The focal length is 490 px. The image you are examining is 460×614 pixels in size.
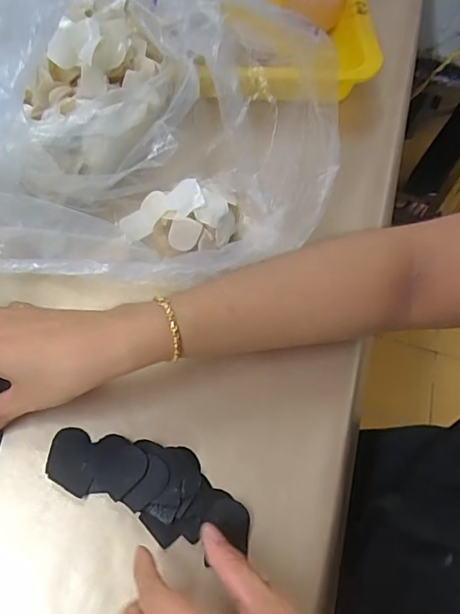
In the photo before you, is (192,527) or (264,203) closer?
(192,527)

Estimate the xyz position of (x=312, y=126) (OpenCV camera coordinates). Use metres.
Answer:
(0.063, -0.143, 0.418)

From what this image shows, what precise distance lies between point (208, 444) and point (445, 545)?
198mm

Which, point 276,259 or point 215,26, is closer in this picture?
point 276,259

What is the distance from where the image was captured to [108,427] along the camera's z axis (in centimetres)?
34.2

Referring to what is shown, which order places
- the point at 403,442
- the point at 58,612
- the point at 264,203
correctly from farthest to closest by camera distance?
the point at 403,442 > the point at 264,203 > the point at 58,612

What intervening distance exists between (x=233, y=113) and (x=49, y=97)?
0.544ft

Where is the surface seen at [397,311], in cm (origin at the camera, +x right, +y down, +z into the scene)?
(11.0, 0.4, 35.5)

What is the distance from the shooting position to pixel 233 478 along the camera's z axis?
342mm

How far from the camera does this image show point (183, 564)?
0.305 m

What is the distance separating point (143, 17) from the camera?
1.474 ft

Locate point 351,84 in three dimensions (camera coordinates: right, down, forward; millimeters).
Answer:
(111, -210, 506)

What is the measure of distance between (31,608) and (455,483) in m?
0.336

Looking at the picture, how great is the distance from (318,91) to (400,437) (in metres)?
0.345

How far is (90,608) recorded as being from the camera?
0.285m

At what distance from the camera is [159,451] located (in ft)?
1.067

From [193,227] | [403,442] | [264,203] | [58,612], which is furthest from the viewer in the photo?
[403,442]

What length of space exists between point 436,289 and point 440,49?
27.32 inches

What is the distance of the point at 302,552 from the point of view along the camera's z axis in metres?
0.318

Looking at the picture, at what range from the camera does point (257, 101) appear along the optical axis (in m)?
0.438

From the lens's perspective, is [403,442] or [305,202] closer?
[305,202]

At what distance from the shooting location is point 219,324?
1.029ft

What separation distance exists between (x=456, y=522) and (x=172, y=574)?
0.228 metres
